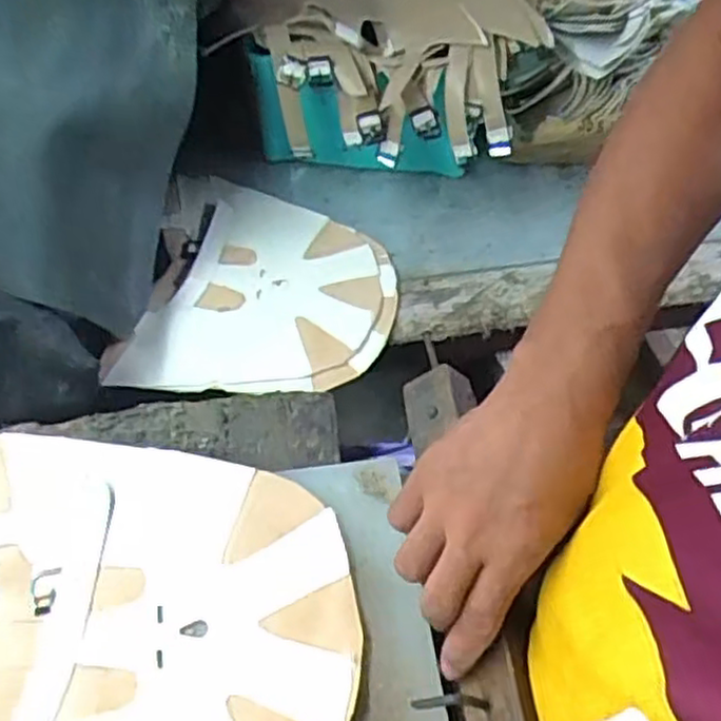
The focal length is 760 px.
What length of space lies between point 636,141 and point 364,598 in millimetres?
304

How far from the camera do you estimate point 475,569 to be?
1.319ft

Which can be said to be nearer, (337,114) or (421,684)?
(421,684)

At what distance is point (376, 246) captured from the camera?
75.1cm

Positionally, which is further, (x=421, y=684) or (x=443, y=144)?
(x=443, y=144)

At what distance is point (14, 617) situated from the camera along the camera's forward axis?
1.419 feet

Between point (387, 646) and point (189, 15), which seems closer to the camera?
point (387, 646)

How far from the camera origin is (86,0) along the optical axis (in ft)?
1.868

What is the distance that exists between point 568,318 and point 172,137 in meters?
0.426

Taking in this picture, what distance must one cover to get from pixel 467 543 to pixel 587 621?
7.1 cm

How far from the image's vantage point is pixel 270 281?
712 millimetres

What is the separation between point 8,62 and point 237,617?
0.448 m

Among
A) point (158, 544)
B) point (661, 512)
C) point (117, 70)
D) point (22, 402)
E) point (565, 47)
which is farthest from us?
point (565, 47)

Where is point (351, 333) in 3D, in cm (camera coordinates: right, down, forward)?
(-0.8, -2.4, 68.8)

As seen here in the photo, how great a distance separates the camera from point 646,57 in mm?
805

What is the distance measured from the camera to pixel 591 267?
1.385 feet

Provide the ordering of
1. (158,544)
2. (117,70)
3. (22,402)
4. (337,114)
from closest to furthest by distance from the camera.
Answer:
1. (158,544)
2. (22,402)
3. (117,70)
4. (337,114)

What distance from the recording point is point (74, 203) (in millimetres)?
579

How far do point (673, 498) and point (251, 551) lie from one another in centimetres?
25.0

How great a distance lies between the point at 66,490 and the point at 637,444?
0.341 meters

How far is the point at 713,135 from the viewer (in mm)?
413

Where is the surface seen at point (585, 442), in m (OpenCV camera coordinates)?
(0.123, 0.045, 0.416)

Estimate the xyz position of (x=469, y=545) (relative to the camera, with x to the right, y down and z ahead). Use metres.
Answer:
(0.058, 0.098, 0.404)
